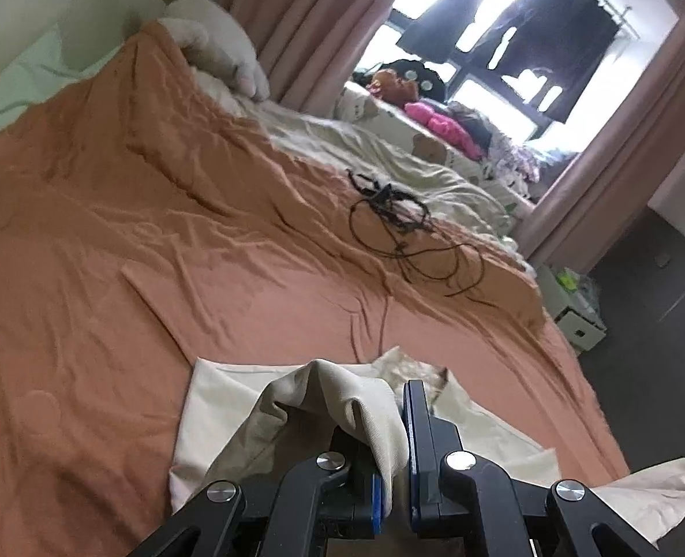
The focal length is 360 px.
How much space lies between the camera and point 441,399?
541 mm

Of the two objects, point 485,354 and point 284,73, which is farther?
point 284,73

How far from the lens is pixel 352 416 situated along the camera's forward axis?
0.289 feet

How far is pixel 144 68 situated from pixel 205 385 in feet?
2.196

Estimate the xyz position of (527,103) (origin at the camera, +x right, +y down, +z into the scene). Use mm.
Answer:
(1187, -1207, 1936)

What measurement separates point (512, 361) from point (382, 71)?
166.7 cm

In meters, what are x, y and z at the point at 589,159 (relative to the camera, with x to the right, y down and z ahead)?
(1.205, -0.624, 1.388)

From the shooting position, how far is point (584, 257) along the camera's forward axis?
1.729 m

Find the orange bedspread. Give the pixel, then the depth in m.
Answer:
[130, 244], 0.492 m

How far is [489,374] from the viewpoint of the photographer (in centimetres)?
69.0

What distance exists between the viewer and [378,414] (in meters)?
0.088

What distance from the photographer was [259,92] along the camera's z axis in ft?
3.492

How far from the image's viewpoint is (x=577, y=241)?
1659mm

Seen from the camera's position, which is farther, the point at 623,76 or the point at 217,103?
the point at 623,76

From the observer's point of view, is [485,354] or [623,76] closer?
[485,354]

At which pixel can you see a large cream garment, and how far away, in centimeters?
(228, 411), 37.1 centimeters

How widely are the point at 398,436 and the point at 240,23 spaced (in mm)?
1629

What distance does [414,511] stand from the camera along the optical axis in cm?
6.5

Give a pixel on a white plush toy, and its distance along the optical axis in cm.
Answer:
(210, 42), 72.1 cm

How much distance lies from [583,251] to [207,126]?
1966mm
